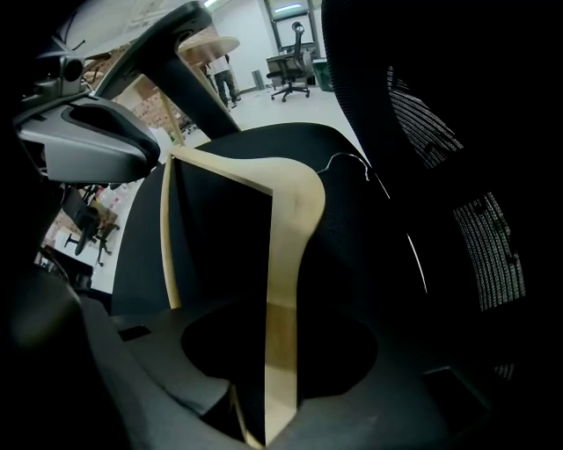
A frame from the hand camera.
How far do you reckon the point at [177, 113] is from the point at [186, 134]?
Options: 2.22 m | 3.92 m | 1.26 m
1.26 m

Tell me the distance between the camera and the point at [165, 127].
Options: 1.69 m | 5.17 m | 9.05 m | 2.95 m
2.95 m

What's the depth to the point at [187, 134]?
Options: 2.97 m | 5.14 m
2.97 m

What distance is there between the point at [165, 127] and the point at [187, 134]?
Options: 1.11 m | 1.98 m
1.11 m

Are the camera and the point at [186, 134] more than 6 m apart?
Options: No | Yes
No

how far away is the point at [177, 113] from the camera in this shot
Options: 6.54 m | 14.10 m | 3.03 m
3.03 m

